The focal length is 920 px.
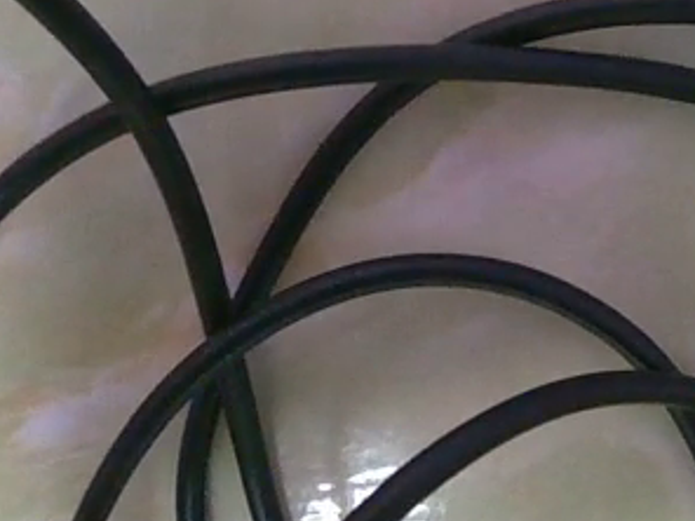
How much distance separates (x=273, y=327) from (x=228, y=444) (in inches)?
0.68

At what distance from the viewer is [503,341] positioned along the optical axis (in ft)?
0.304

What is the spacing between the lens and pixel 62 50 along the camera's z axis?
9.1 centimetres

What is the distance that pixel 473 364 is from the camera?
9.4 centimetres

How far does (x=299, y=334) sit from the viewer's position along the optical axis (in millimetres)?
96

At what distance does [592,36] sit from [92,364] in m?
0.062

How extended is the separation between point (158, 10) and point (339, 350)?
0.125ft

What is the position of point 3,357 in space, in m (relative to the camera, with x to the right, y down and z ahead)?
(-0.037, 0.010, 0.102)

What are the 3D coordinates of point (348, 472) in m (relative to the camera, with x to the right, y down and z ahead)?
(0.000, 0.023, 0.100)

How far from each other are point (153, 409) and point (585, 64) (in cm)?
5.5

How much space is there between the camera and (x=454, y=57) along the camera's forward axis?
0.082m

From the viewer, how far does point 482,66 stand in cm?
8.1

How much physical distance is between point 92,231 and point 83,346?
1.3 cm

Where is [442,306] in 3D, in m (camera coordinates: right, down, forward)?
(0.010, 0.005, 0.093)

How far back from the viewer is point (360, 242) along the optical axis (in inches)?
3.63

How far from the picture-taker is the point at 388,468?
0.099m

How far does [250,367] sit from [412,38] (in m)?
0.038

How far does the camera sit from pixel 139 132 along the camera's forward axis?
0.089 m
